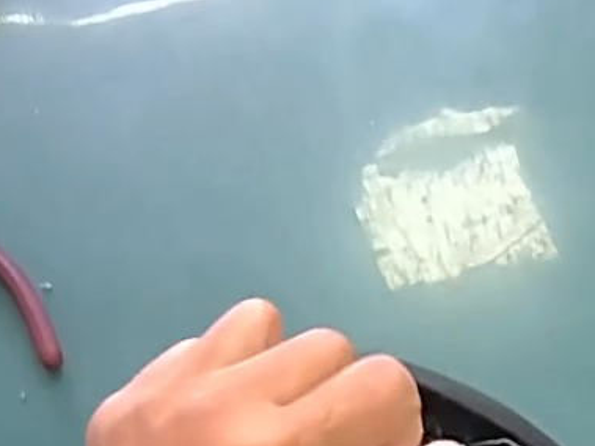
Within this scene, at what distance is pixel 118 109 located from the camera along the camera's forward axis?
0.412 metres

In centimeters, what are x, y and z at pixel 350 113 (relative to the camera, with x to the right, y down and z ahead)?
(2.4, -4.9, 41.1)

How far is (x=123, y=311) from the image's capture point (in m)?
0.365

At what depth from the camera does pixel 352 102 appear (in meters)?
0.413

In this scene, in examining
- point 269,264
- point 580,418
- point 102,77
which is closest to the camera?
point 580,418

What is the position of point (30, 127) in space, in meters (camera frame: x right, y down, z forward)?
(-0.122, -0.044, 0.402)

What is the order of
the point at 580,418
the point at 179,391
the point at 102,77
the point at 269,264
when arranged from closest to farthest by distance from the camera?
the point at 179,391
the point at 580,418
the point at 269,264
the point at 102,77

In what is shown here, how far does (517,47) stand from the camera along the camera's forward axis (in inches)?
16.82

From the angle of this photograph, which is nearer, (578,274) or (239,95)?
(578,274)

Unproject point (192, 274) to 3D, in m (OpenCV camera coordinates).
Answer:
(-0.045, 0.022, 0.379)

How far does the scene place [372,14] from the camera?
0.433m

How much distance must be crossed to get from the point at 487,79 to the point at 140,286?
0.183m

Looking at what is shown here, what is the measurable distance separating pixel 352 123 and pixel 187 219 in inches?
3.41

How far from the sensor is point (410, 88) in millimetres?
415

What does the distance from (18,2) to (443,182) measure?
0.228m

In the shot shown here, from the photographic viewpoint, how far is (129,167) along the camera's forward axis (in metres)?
0.398

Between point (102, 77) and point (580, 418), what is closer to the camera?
point (580, 418)

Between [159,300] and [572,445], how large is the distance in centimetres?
17.2

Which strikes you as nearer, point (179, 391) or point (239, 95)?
point (179, 391)

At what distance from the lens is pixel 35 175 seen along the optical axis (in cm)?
38.9

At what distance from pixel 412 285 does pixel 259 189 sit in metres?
0.079

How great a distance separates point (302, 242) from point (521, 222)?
3.59 inches

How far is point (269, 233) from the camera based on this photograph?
38.8 centimetres
